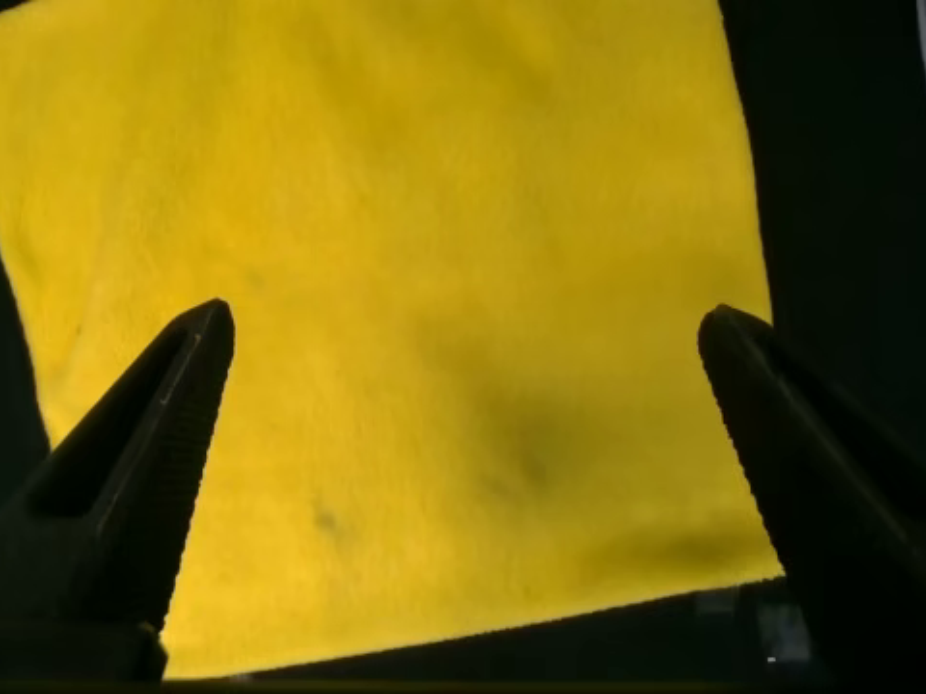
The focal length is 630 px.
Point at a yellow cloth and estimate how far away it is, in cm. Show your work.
Pixel: (436, 174)
Opposite edges: (32, 353), (756, 234)
Apparent size = sqrt((756 - 32)^2 + (353 - 234)^2) = 734 px
True size ≈ 27.9 cm
Depth = focal length * true size / apparent size = 630 * 27.9 / 734 = 23.9 cm
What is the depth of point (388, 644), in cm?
25.6
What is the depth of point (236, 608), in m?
0.257
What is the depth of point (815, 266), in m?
0.227
